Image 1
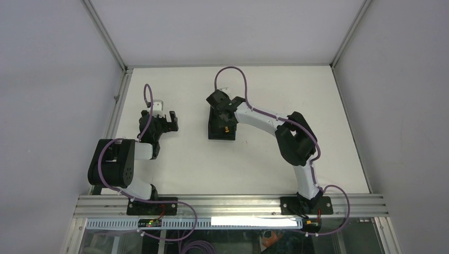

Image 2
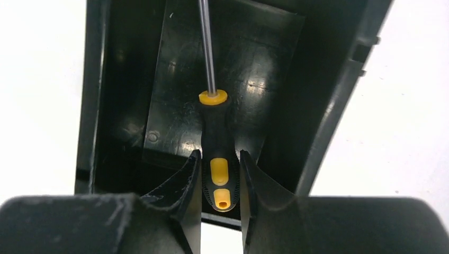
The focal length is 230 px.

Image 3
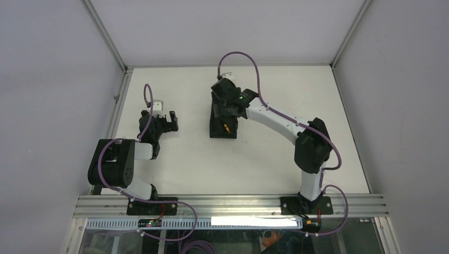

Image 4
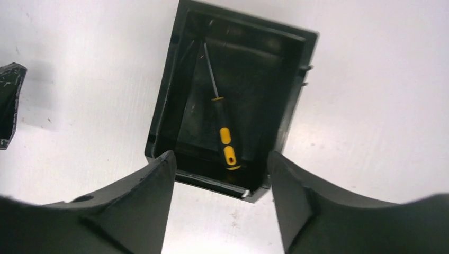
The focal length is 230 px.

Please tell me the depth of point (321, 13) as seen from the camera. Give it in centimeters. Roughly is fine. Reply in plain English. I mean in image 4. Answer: That's 25 cm.
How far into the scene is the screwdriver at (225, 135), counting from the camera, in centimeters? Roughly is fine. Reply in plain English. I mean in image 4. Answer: I'd say 25 cm.
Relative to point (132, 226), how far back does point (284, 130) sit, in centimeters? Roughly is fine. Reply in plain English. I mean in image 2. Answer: 12 cm farther.
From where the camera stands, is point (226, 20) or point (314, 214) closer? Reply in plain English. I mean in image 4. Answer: It's point (314, 214).
